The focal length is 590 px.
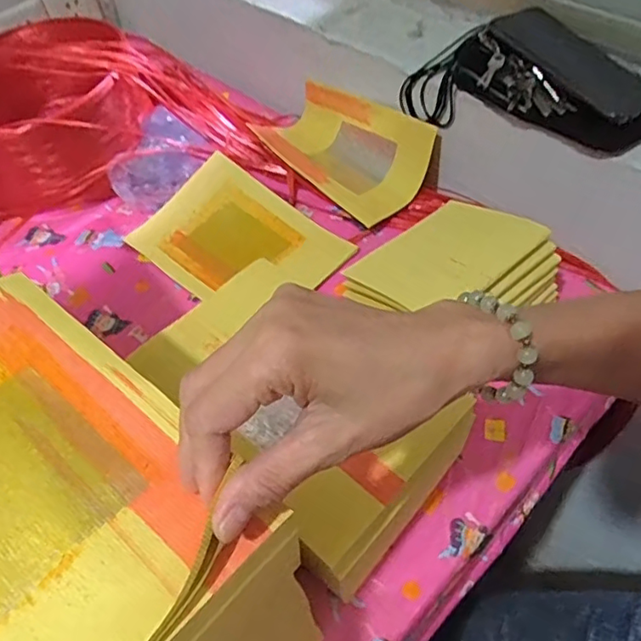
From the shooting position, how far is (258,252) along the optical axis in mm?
700

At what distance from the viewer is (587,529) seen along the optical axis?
3.019ft

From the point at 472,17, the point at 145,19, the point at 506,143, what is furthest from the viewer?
the point at 145,19

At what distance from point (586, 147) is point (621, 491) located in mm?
501

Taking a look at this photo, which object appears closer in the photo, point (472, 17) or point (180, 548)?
point (180, 548)

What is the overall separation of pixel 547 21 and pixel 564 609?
2.000ft

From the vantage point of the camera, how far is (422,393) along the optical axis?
0.241 m

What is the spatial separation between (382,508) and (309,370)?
203mm

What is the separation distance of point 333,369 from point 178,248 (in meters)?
0.514

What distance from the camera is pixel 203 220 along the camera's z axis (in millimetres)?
722

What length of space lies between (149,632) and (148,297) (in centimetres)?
48.2

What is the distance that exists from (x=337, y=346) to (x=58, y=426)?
15.8cm

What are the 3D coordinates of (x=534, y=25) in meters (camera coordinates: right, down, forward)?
(0.228, -0.314, 0.633)

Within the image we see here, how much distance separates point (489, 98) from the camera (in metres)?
0.601

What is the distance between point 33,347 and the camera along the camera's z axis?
0.327 m

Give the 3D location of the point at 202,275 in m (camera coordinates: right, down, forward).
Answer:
(-0.134, -0.052, 0.675)

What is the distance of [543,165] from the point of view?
0.618m

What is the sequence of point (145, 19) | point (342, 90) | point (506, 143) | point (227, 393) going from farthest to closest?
point (145, 19)
point (342, 90)
point (506, 143)
point (227, 393)

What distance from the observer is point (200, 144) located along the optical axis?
75.9 cm

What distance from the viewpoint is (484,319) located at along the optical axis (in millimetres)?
262

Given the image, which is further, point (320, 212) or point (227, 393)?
point (320, 212)

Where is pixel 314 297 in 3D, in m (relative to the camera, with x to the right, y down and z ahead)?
(-0.002, -0.010, 0.252)

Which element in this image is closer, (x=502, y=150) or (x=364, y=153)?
(x=502, y=150)
